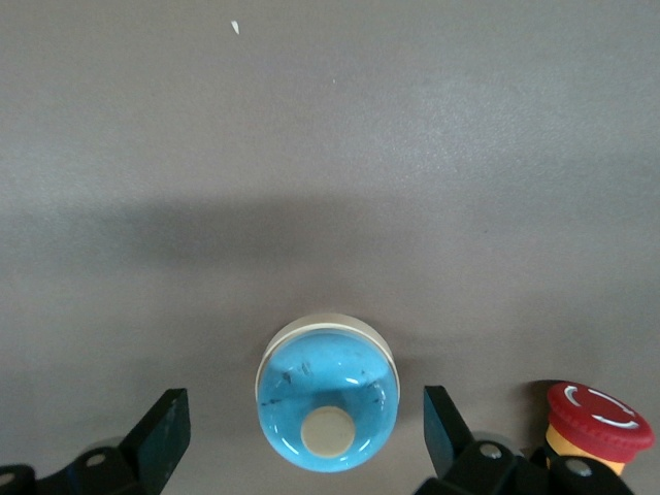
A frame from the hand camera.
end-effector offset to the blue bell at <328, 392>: right 0.9 cm, up 0.8 cm, back 1.4 cm
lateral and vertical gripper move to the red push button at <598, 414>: right 11.9 cm, down 0.7 cm
